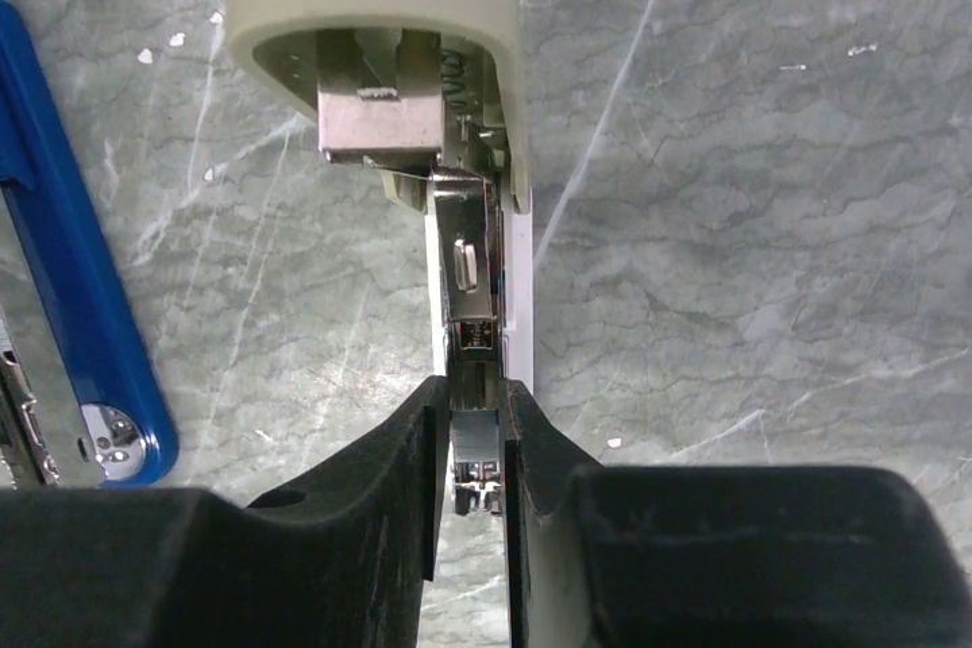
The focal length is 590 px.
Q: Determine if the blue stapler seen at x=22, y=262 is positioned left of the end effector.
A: Yep
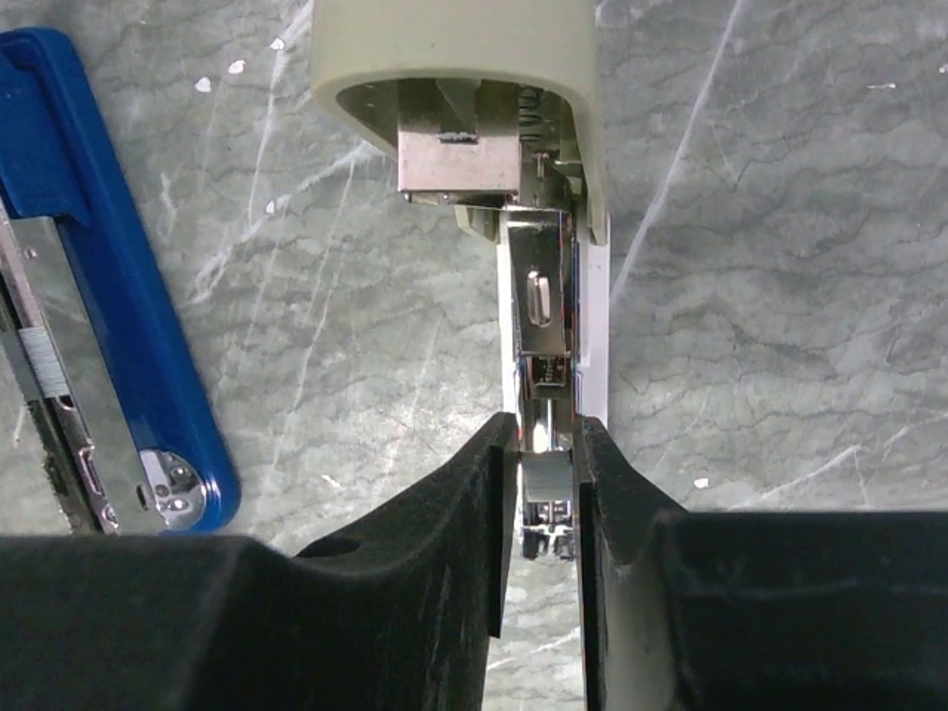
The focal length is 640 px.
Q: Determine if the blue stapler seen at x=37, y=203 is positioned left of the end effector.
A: Yep
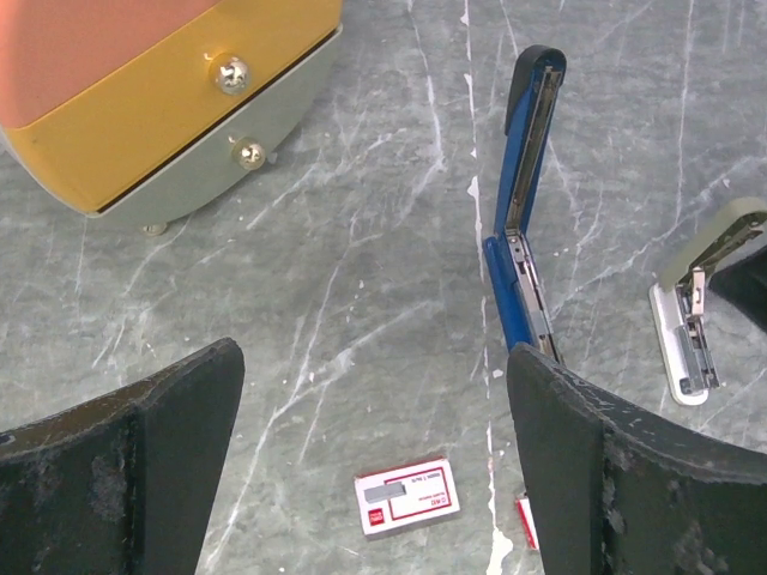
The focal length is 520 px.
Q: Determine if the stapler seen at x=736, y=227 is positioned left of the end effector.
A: Nope
